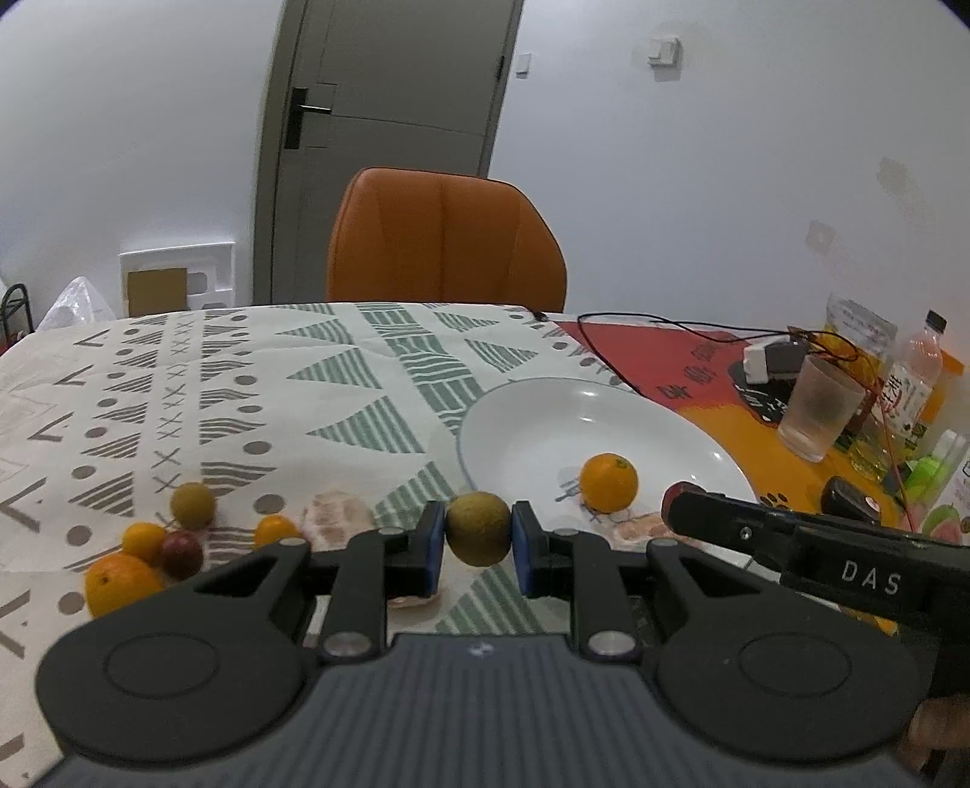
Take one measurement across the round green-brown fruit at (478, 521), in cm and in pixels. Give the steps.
True span ≈ 2.4 cm
Endpoints: (478, 491), (478, 567)
Span in the image = 567 - 491 = 76 px
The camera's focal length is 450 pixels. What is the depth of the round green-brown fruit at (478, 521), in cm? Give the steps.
Depth = focal length * true span / span in the image = 450 * 2.4 / 76 = 14.2 cm
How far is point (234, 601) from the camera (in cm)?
6.4
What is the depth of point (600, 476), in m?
0.268
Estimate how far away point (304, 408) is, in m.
0.318
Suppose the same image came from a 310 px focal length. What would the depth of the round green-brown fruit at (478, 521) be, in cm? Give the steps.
Depth = focal length * true span / span in the image = 310 * 2.4 / 76 = 9.8 cm
